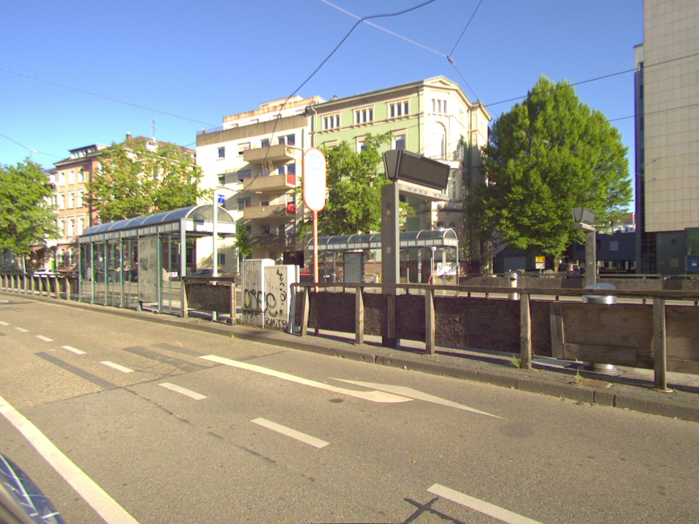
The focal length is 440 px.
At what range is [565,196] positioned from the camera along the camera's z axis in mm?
31779

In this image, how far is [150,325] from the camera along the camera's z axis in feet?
36.7

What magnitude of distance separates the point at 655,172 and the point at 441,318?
35.2 metres

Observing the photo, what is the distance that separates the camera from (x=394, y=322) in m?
6.94

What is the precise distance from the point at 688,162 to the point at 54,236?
67367 millimetres

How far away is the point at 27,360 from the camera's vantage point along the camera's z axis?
721 centimetres

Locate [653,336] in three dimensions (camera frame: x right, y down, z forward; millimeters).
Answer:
(3262, 772, 4590)

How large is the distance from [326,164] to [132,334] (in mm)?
5594

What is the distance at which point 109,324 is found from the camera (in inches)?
458

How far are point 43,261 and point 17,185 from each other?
1329 centimetres

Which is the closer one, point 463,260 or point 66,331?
point 66,331

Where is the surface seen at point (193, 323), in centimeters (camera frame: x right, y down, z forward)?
(-373, 144, 1058)

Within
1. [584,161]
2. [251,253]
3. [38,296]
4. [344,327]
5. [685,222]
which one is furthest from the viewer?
[251,253]

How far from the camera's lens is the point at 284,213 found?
40418 millimetres

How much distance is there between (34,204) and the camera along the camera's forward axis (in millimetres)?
58184

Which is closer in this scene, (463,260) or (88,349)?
(88,349)

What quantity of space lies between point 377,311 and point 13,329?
9.71 meters

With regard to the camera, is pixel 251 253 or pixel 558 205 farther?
pixel 251 253

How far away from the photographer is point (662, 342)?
4.53 metres

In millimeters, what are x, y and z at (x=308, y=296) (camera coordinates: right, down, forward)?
(-784, 634, 8351)

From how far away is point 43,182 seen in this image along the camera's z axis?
57900 mm

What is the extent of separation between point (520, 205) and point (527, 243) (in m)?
2.60

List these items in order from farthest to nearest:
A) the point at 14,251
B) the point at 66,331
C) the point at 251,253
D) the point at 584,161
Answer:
1. the point at 14,251
2. the point at 251,253
3. the point at 584,161
4. the point at 66,331
